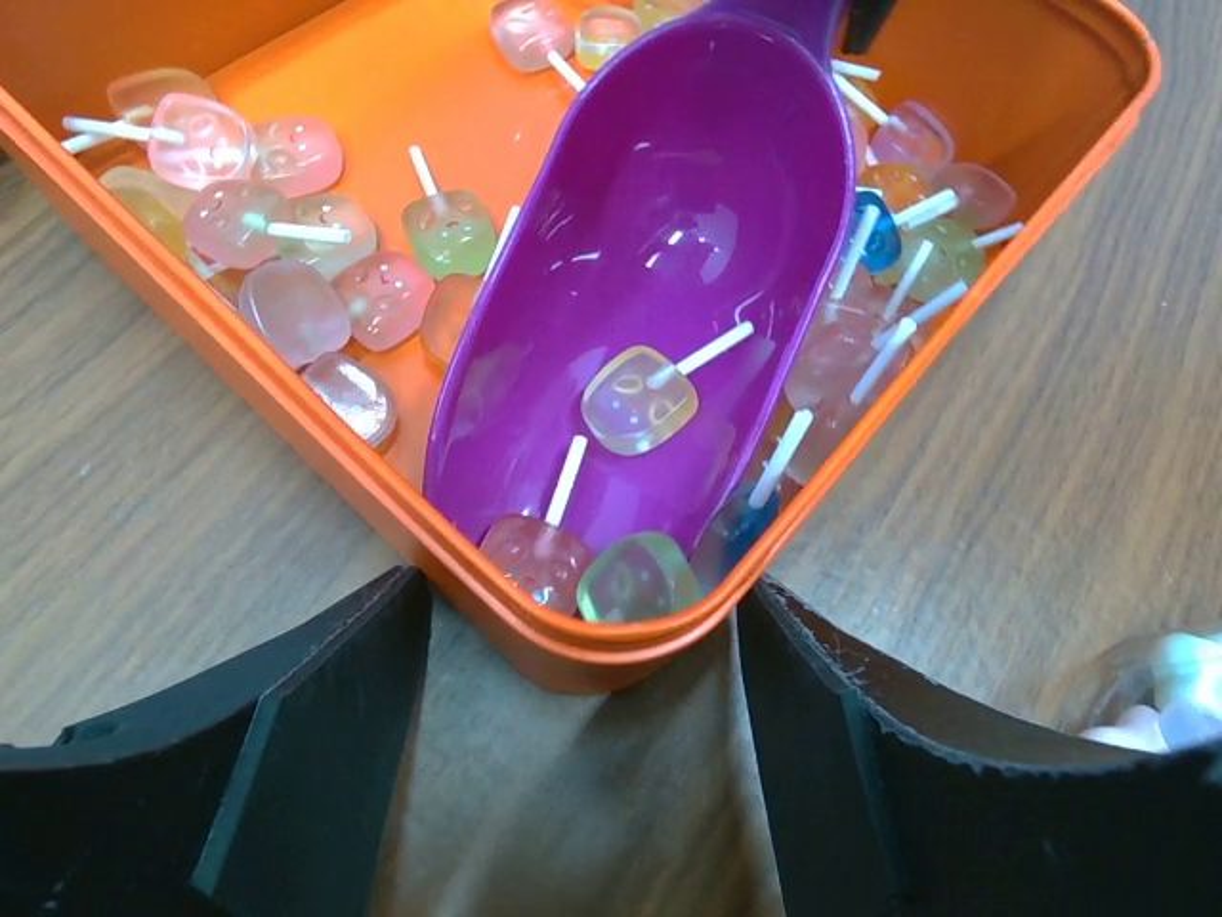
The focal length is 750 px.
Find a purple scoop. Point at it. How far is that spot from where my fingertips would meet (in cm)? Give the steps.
Where the fingertips would meet: at (582, 587), depth ≈ 14.8 cm
Purple scoop: at (684, 211), depth ≈ 15.9 cm
Forward = object depth - fingertip depth = 15.9 - 14.8 = 1.1 cm
Right of the fingertips ≈ 2.1 cm
Down from the fingertips ≈ -7.9 cm
Total distance = √(forward² + right² + down²) = √(1.1² + 2.1² + (-7.9)²) = 8.2 cm
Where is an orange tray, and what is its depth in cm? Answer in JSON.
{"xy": [1041, 85], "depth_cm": 18.4}
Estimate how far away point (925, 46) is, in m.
0.198
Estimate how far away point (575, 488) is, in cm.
15.0
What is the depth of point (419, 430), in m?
0.163
